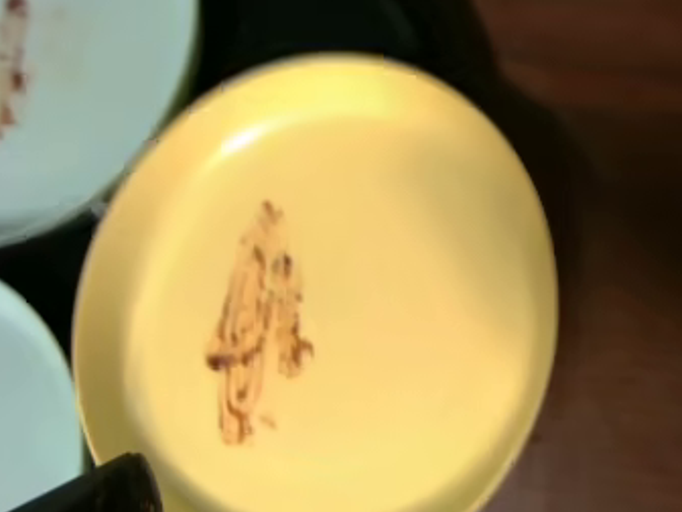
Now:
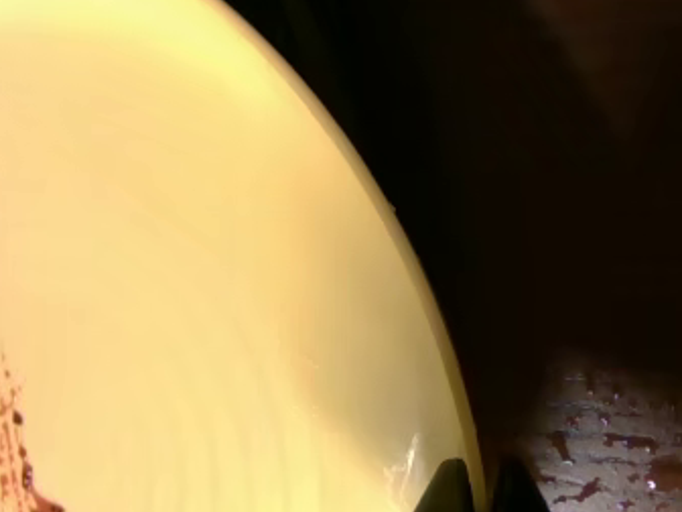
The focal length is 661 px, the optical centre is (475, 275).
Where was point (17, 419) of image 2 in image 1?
[298, 298]
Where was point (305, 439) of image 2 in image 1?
[457, 315]
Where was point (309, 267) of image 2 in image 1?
[475, 239]
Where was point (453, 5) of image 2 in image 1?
[544, 151]
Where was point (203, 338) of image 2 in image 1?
[415, 266]
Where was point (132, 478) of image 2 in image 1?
[358, 331]
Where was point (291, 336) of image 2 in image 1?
[460, 268]
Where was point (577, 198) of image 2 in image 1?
[586, 233]
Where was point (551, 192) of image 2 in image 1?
[575, 230]
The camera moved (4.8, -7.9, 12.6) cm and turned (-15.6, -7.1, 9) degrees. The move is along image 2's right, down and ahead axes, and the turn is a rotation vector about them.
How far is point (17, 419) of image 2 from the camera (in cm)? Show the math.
Match in image 1: (298, 298)
Lens distortion: small
Without the rotation = (298, 298) rotated by (15.6, 7.1, -9) degrees = (372, 139)
Disparity in x = 372 - 17 = 355 px
Pixels from centre = 372 - 475 = -103 px
Depth = (focal length × move right - pixels from centre × move ahead) / disparity = (661 × 4.8 - (-103) × 12.6) / 355 = (3172.8 - (-1297.8)) / 355 = 4470.6 / 355 = 12.6 cm
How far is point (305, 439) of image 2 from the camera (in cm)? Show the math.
Match in image 1: (457, 315)
Lens distortion: small
Without the rotation = (457, 315) rotated by (15.6, 7.1, -9) degrees = (532, 129)
Disparity in y = 129 - 439 = -310 px
Pixels from centre = 129 - 275 = -146 px
Depth = (focal length × move down - pixels from centre × move ahead) / disparity = (661 × (-7.9) - (-146) × 12.6) / (-310) = (-5221.9 - (-1839.6)) / (-310) = -3382.3 / (-310) = 10.9 cm
